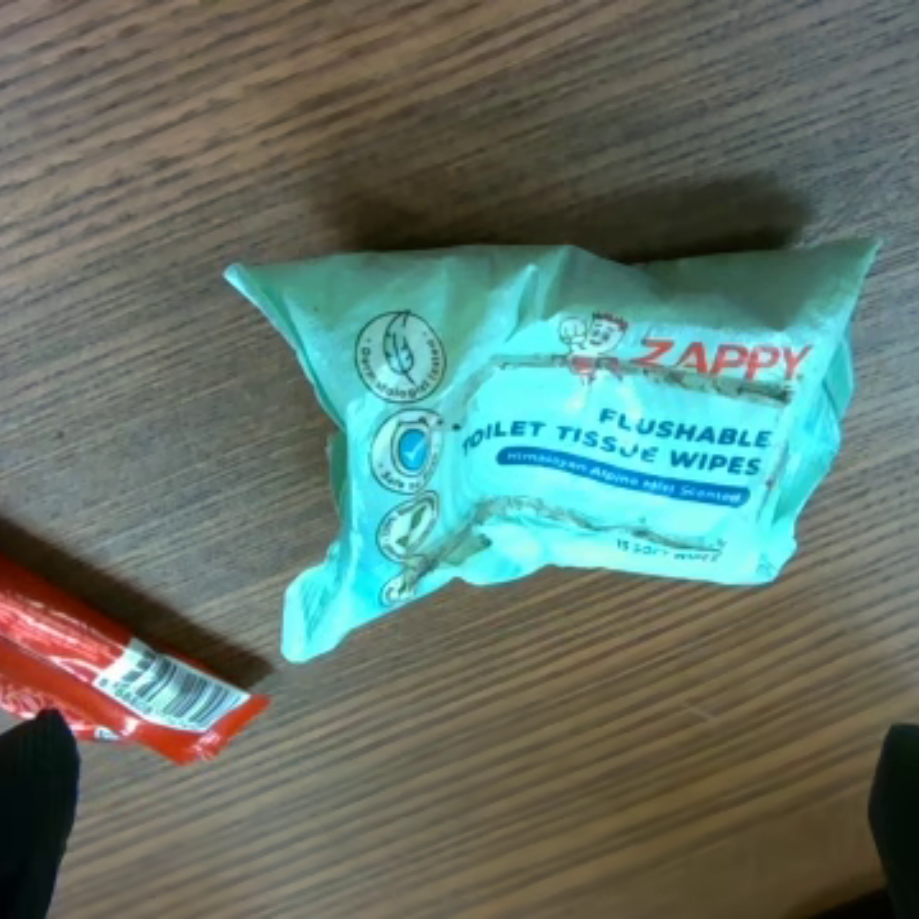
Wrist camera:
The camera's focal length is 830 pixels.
What 3D move, in the hand's own frame, puts the fingertips on the bag at (580, 399) (cm)? No need to be exact. Just the number. Count right and down and forward as positive. [+2, -2, +7]
